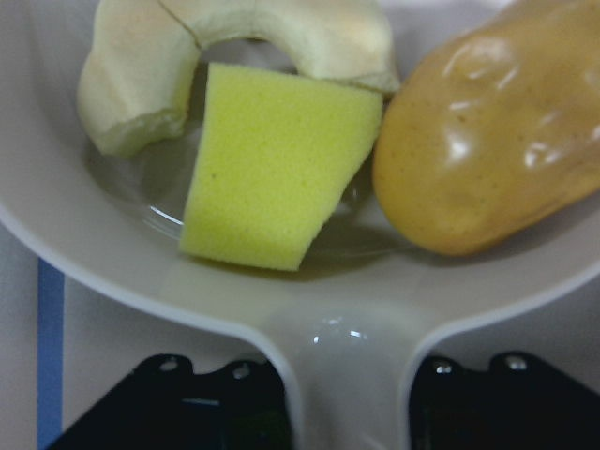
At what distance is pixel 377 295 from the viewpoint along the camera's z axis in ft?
0.45

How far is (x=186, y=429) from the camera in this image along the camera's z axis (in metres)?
0.09

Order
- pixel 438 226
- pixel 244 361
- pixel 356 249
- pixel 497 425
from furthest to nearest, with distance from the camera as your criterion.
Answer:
pixel 356 249 > pixel 438 226 > pixel 244 361 > pixel 497 425

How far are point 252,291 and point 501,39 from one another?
10.3 cm

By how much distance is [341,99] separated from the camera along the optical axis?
0.14 metres

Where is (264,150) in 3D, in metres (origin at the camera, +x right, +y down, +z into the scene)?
(-0.013, -0.022, 0.134)

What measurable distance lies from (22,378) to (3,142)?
9.8 centimetres

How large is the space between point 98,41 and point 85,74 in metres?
0.01

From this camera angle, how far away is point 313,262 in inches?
6.25

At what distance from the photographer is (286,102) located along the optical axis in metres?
0.13

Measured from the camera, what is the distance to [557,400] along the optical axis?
93 millimetres

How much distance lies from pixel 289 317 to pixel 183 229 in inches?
1.72

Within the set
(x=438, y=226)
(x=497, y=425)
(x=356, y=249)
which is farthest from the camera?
(x=356, y=249)

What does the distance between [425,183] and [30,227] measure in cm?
11.1

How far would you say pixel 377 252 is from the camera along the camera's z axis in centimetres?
16.3

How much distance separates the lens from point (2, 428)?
173 mm

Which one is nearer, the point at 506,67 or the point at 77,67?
the point at 506,67

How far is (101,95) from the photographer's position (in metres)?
0.14

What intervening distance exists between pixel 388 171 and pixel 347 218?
0.03 metres

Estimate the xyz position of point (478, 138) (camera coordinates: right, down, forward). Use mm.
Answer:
(49, -25, 126)

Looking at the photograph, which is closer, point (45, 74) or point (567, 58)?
point (567, 58)

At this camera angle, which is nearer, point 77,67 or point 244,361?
point 244,361

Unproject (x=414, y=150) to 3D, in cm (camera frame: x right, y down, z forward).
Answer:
(3.2, -2.2, 13.3)
